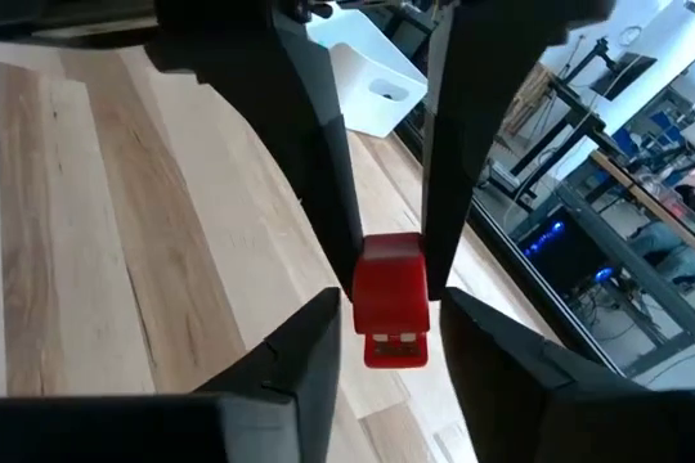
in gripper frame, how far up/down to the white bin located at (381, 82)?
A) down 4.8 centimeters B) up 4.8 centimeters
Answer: B) up 4.8 centimeters
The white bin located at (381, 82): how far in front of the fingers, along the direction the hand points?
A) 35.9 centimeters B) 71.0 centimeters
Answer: A) 35.9 centimeters
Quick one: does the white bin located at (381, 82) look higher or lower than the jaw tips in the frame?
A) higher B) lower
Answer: A) higher
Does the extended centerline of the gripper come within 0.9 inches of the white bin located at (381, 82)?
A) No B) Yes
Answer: A) No
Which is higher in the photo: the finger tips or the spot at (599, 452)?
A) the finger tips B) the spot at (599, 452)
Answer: A) the finger tips
